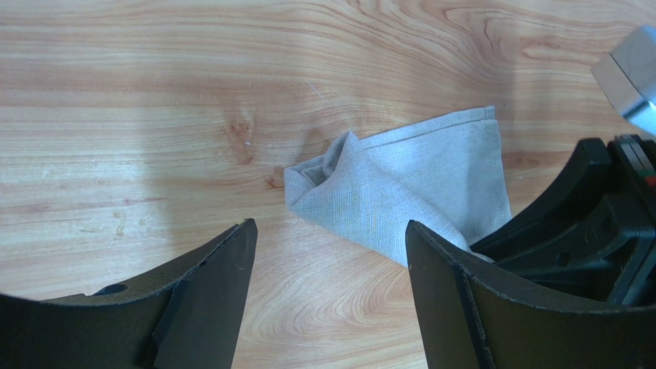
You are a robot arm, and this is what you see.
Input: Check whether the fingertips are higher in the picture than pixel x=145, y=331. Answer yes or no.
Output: yes
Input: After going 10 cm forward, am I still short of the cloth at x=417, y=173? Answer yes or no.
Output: no
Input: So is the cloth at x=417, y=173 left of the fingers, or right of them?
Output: right
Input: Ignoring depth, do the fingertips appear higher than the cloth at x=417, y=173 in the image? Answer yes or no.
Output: no
